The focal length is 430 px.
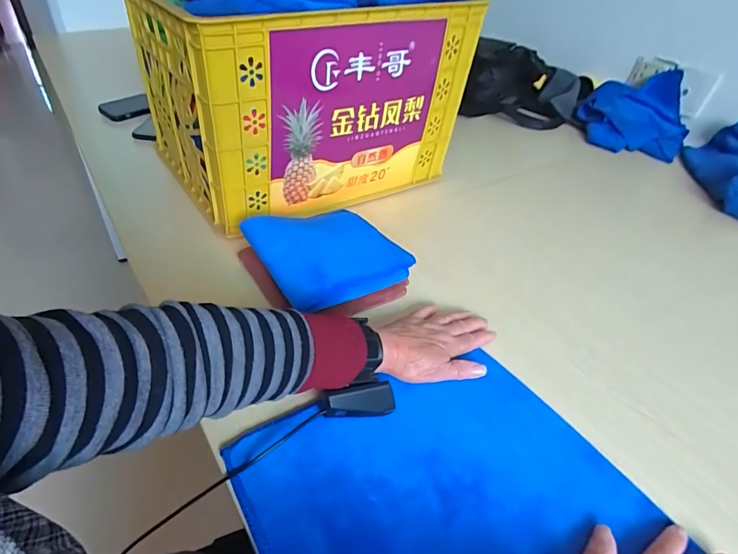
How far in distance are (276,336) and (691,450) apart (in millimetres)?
439

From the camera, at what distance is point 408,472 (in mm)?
390

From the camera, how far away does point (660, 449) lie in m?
0.46

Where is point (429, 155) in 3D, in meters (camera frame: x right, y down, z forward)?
(0.108, -0.227, 0.856)

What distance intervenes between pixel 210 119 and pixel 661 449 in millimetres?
629

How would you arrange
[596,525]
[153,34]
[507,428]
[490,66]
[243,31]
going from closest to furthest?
[596,525] < [507,428] < [243,31] < [153,34] < [490,66]

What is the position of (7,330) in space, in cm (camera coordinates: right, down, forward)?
(-18.8, 2.8, 20.1)

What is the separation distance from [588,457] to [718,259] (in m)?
0.54

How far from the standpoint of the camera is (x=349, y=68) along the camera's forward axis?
0.62m

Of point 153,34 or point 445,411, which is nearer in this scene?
point 445,411

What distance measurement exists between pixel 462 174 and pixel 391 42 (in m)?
0.34

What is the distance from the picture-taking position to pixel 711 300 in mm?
692

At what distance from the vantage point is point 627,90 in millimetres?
1255

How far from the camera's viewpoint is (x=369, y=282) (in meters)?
0.54

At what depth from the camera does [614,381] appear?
0.52 m

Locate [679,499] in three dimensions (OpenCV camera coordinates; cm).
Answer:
(28.3, 20.7, 41.9)

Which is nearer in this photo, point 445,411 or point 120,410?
point 120,410

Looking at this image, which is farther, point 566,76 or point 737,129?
point 566,76

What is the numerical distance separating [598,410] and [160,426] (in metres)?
0.44

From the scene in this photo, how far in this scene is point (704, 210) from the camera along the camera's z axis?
0.94 m

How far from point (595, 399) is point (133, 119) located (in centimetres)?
110.5

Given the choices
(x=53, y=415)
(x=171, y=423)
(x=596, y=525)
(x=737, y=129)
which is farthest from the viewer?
(x=737, y=129)

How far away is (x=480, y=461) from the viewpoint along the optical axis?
412mm
